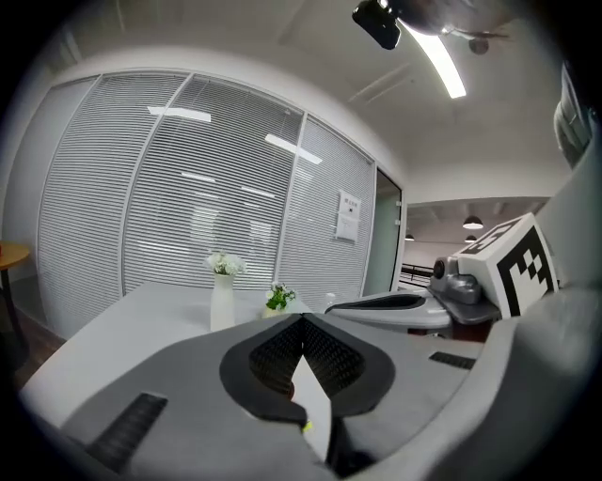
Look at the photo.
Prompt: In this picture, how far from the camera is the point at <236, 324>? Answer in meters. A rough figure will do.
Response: The point at <236, 324> sits about 0.52 m away.

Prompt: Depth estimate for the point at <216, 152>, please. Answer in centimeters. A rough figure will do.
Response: It's roughly 81 cm from the lens.

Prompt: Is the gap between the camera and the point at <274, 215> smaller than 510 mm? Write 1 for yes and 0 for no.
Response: 0

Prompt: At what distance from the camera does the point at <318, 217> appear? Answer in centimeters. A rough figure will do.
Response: About 126 cm from the camera.

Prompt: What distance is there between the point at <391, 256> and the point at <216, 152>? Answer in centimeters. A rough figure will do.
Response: Approximately 267 cm.

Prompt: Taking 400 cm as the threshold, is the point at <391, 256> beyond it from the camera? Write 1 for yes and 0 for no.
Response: 0

